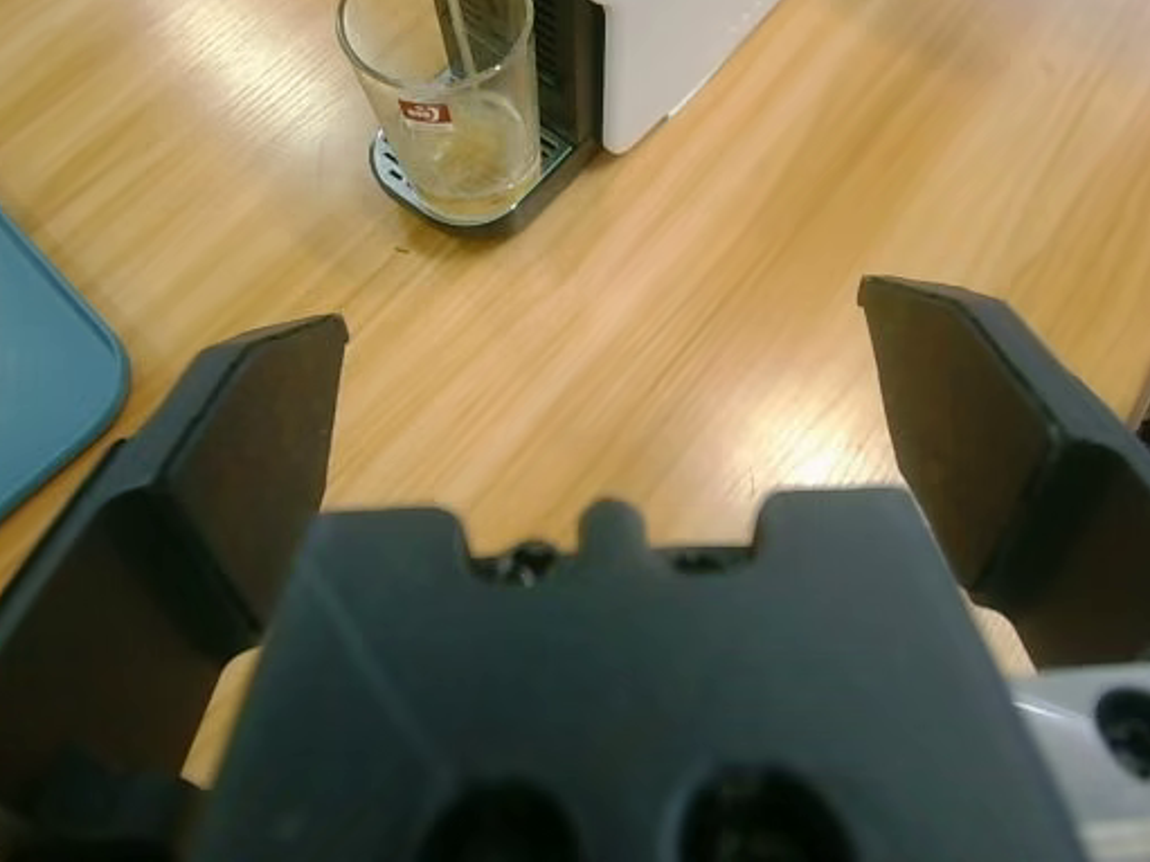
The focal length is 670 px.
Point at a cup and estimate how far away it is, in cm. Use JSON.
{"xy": [435, 19], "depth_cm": 29.8}
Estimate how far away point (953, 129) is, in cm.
36.8
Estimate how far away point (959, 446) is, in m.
0.09
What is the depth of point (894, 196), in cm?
35.1
